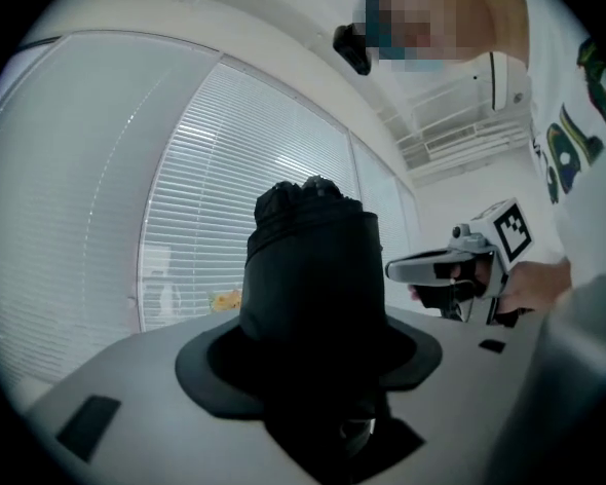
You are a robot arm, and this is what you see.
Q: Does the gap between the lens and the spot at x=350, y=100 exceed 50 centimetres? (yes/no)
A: Yes
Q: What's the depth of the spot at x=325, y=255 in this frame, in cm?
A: 8.9 centimetres
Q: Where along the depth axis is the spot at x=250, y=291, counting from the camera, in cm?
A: 10.1 centimetres
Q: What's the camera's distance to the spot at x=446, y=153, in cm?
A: 187.1 centimetres
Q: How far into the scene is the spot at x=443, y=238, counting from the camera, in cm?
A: 224.6 centimetres
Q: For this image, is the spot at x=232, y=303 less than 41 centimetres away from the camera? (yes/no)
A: Yes
